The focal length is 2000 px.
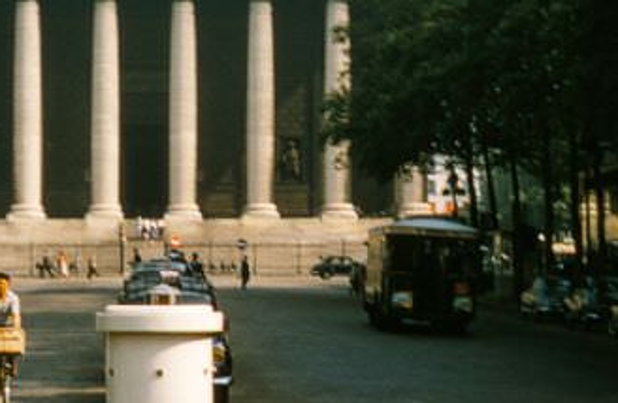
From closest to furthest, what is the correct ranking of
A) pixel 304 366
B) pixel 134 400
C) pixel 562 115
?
pixel 134 400 < pixel 304 366 < pixel 562 115

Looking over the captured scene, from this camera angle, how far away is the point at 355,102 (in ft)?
258

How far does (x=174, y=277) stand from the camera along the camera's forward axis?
123 feet

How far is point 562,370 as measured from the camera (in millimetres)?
36140

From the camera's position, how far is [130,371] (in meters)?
18.8

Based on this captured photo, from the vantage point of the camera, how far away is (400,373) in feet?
114

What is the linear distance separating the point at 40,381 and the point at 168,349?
1538 cm

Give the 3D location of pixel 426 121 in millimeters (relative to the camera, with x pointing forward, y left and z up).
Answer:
(70107, -4130, 2809)

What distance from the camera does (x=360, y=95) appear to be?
78046mm

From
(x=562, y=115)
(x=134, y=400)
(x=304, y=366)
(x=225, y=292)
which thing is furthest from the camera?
(x=225, y=292)

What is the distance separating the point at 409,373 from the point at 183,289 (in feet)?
14.0

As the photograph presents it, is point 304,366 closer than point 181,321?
No

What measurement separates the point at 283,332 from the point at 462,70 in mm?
14822

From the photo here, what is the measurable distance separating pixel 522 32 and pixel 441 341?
1150 centimetres

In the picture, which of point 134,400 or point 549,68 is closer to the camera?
point 134,400

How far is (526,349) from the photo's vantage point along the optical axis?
1719 inches

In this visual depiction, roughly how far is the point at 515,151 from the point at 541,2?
62.0 ft

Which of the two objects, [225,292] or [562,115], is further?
[225,292]

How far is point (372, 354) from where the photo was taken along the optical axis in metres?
40.5

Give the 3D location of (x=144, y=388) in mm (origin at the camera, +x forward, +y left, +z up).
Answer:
(18734, 1540, -1749)

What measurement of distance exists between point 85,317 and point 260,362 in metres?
21.1

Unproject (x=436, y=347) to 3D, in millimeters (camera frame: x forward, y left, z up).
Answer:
(43824, -2776, -3185)

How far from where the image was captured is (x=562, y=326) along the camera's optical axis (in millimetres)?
57824
